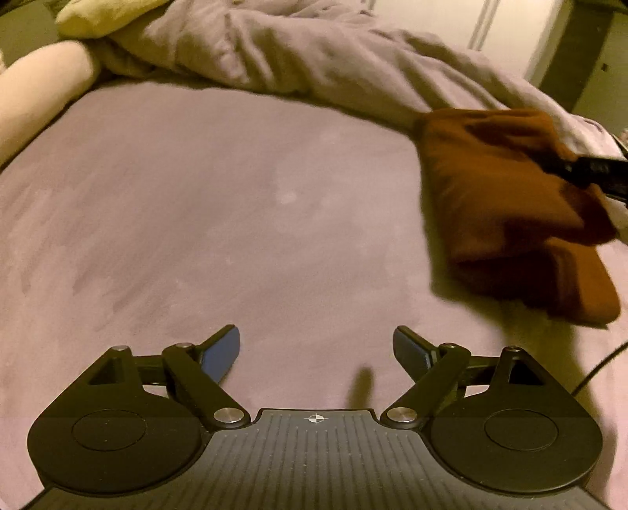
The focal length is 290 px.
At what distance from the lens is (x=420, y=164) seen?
0.352m

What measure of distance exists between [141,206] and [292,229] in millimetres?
140

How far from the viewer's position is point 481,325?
0.678 feet

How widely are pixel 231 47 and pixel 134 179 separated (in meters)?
0.295

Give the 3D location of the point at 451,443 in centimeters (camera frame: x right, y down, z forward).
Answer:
(2.9, 3.9, 4.8)

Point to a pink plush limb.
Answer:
(35, 98)

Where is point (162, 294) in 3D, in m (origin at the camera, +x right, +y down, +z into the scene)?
(-0.104, 0.025, 0.181)

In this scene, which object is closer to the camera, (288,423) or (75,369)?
(288,423)

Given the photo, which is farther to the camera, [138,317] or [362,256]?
[362,256]

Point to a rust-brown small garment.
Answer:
(506,203)

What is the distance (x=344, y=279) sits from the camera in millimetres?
215

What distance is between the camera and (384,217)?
10.70 inches

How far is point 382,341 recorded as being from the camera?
0.186 meters

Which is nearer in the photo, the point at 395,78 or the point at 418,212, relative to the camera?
the point at 418,212

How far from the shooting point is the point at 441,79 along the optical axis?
14.72 inches

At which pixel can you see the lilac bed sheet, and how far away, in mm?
(220, 219), 234 mm

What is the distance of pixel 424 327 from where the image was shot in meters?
0.198

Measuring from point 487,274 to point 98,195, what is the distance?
0.364 meters

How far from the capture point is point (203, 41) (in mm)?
352

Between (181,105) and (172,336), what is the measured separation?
353mm
